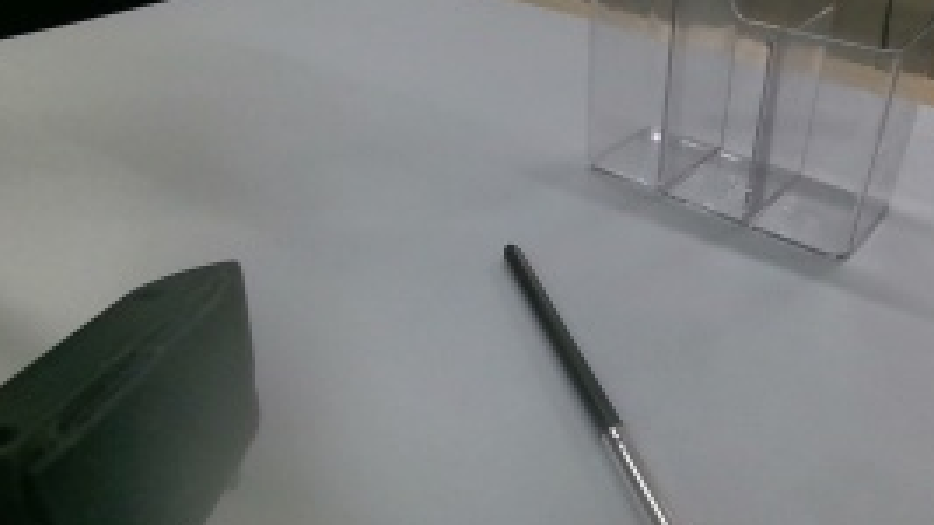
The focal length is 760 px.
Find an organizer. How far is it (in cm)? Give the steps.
Position in the image: (760, 36)
Edge pixels: (592, 39), (911, 119)
Size in the image = sqrt((911 - 592)^2 + (119 - 39)^2) = 329 px
Physical size ≈ 12.9 cm
Distance = focal length * physical size / size in the image = 760 * 12.9 / 329 = 29.8 cm
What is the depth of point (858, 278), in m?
0.287
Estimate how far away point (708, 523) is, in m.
0.196
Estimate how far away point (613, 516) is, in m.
0.198
